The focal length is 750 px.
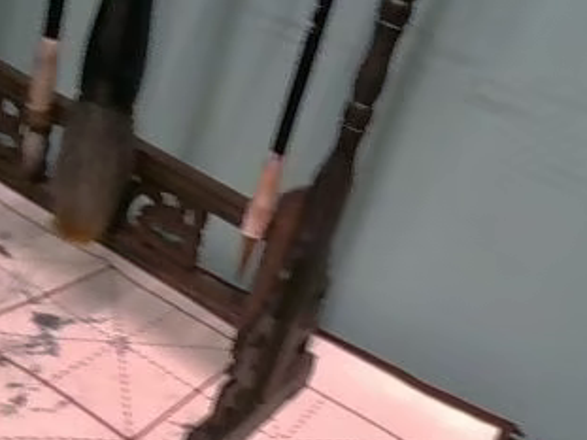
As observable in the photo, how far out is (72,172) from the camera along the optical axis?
32.1cm

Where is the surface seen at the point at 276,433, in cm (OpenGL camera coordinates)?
(-0.8, -10.1, -34.8)

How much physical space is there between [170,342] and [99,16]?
16.7cm

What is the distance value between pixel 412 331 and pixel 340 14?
0.177 metres

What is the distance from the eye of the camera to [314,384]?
0.390m

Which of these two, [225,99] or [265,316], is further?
[225,99]

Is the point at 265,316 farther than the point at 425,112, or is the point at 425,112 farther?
the point at 425,112

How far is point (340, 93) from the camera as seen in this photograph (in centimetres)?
41.0

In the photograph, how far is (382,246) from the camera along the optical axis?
1.361 feet

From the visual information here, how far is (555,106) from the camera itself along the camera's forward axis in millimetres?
359

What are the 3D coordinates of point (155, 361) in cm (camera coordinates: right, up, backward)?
(-6.7, -7.1, -37.2)

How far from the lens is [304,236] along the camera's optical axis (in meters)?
0.300

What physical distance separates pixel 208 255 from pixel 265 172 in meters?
0.178

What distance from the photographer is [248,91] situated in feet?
1.423

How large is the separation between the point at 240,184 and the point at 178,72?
7.3 cm

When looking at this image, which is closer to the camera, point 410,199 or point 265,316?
point 265,316

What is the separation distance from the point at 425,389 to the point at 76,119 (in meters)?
0.229

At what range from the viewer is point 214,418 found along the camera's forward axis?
306 millimetres

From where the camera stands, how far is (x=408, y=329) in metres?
0.419

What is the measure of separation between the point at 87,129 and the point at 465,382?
0.792 feet

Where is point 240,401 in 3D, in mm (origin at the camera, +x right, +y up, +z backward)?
(-22, -78, -318)
